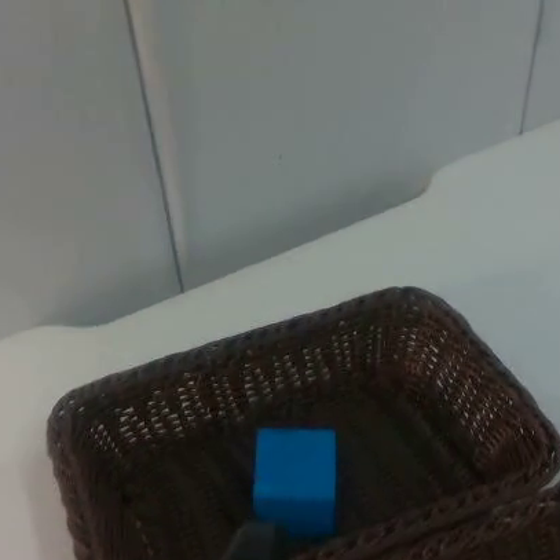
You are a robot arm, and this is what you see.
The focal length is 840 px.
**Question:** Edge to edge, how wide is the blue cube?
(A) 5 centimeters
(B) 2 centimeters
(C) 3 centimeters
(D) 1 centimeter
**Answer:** A

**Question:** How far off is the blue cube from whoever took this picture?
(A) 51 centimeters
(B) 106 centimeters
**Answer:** A

